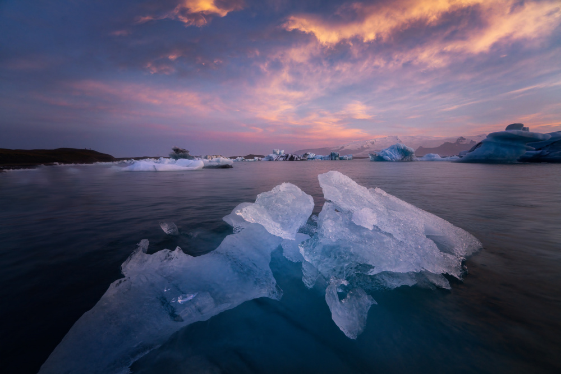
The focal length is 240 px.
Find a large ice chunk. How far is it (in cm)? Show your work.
Location: (377, 248)
Opposite edges: (299, 248), (479, 245)
Apparent size = sqrt((479 - 299)^2 + (248 - 245)^2) = 180 px
True size ≈ 85.0 cm
Depth = focal length * true size / apparent size = 240 * 85.0 / 180 = 113.3 cm
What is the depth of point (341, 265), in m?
1.131
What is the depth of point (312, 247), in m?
1.155
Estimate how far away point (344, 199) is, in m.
1.246
